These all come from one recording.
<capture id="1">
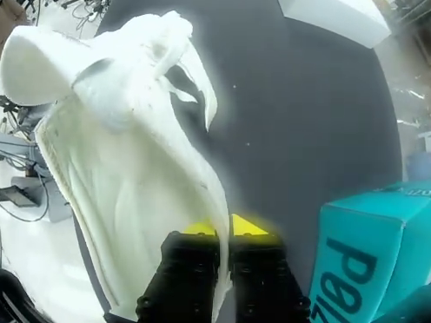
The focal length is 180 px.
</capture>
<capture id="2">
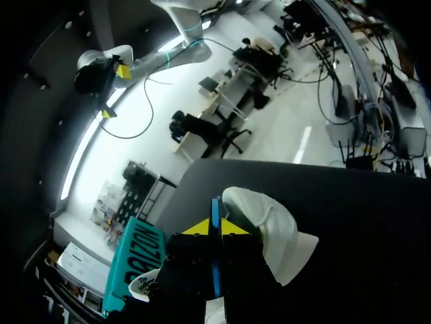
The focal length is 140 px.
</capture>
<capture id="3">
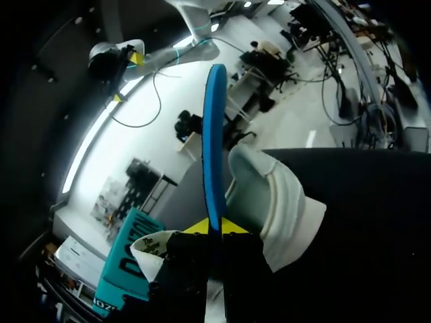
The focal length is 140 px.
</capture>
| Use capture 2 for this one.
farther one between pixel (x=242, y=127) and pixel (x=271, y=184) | pixel (x=242, y=127) |
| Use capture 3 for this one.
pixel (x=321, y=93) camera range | 136.0 centimeters |
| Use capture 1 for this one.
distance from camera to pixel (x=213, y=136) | 24.8 centimeters |
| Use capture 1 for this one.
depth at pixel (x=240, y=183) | 24.8 centimeters |
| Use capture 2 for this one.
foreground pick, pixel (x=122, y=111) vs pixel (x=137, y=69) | pixel (x=137, y=69) |
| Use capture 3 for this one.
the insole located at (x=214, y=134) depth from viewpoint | 9.0 centimeters |
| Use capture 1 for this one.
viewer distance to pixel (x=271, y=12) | 27.0 centimeters |
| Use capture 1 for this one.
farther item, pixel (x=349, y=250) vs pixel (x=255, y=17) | pixel (x=255, y=17) |
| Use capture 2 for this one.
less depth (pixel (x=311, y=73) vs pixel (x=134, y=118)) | pixel (x=311, y=73) |
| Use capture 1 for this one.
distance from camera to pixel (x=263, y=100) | 25.7 centimeters |
